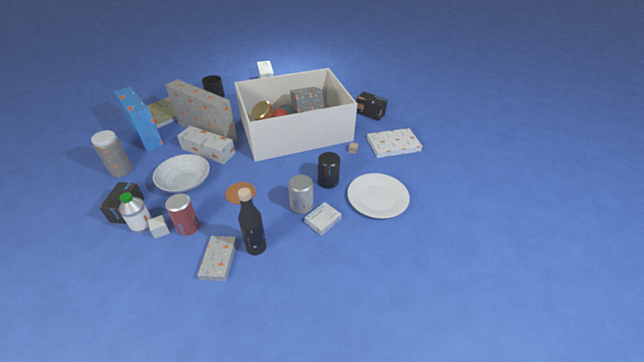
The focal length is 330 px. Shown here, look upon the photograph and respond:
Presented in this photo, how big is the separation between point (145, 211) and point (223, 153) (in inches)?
13.17

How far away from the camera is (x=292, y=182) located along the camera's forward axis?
3.272 ft

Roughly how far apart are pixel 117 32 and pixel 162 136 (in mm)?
1262

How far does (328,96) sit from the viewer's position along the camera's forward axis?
1.473 metres

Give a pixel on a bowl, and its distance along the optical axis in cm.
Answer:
(181,173), 117.3 cm

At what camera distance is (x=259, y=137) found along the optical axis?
1.166 meters

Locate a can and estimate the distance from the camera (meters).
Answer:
(262, 110), 1.220 meters

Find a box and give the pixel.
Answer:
[201,109]

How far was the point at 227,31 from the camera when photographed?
2139mm

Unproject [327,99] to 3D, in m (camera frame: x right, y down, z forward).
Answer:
(0.024, -0.371, 1.501)

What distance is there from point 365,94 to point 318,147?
353 millimetres

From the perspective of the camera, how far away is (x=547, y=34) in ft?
7.108

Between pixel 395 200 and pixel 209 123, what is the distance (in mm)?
745

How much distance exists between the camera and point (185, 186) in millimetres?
1128

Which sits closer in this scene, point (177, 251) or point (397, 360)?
point (397, 360)

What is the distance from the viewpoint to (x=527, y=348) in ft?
2.530

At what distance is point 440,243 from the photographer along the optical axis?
3.215ft

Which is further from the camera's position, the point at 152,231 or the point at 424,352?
the point at 152,231

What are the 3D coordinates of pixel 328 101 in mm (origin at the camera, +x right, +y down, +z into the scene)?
(28, -360, 1498)
